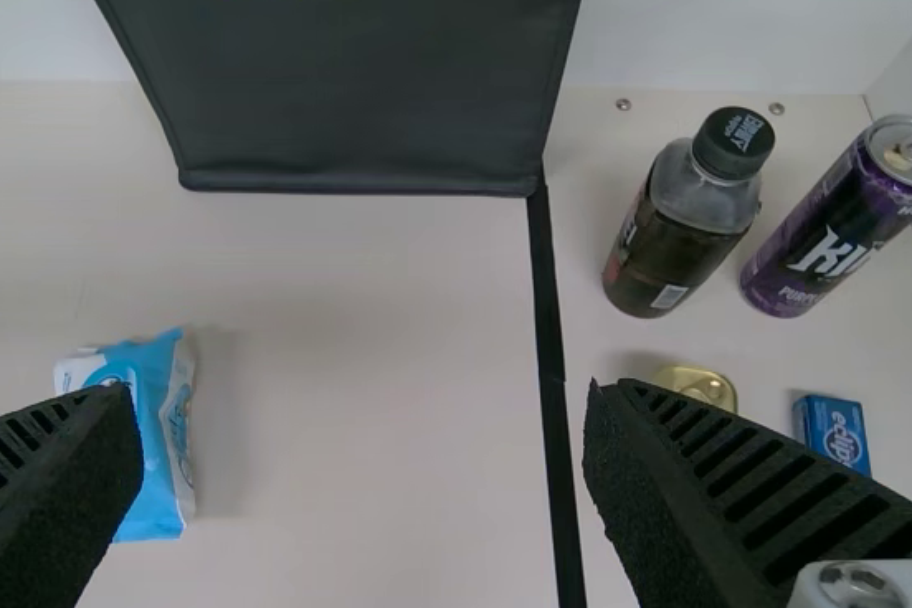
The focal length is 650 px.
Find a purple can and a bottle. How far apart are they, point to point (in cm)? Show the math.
Purple can: at (879, 185), depth ≈ 36.6 cm
Bottle: at (696, 205), depth ≈ 38.5 cm
Difference in the image plane ≈ 9.7 cm
Depth difference = 38.5 - 36.6 = 1.9 cm
Total distance = √(difference in the image plane² + depth difference²) = √(9.7² + 1.9²) = 9.9 cm
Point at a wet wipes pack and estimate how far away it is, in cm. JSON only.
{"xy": [156, 367], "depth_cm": 42.4}
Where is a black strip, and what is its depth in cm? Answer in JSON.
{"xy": [537, 210], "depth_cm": 54.0}
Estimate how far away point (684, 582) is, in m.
0.08
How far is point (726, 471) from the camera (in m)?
0.09
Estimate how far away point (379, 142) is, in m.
0.50
